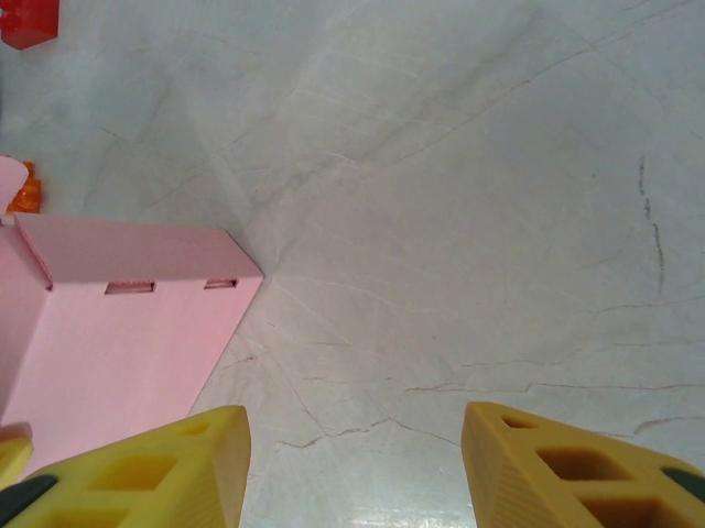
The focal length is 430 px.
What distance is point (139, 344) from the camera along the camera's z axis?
0.610 feet

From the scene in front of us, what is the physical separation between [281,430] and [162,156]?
7.15 inches

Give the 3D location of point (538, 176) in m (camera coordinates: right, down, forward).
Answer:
(0.070, -0.033, 0.159)

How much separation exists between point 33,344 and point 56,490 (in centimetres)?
10.9

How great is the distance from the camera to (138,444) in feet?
0.240

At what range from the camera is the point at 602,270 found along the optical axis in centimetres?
14.8

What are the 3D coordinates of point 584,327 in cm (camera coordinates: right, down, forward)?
(8.3, 2.2, 15.1)

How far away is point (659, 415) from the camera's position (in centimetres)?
13.9

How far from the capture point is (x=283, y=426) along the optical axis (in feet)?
0.719

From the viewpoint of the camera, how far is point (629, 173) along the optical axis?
14.4 cm

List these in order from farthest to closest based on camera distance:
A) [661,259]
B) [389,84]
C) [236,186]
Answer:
1. [236,186]
2. [389,84]
3. [661,259]

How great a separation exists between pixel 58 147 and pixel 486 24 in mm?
330

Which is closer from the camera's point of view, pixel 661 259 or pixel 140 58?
pixel 661 259

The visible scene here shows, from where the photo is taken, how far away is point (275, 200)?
0.223 m

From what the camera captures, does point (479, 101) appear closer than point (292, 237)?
Yes

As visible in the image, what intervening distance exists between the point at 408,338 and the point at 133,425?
0.477ft

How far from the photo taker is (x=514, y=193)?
163mm
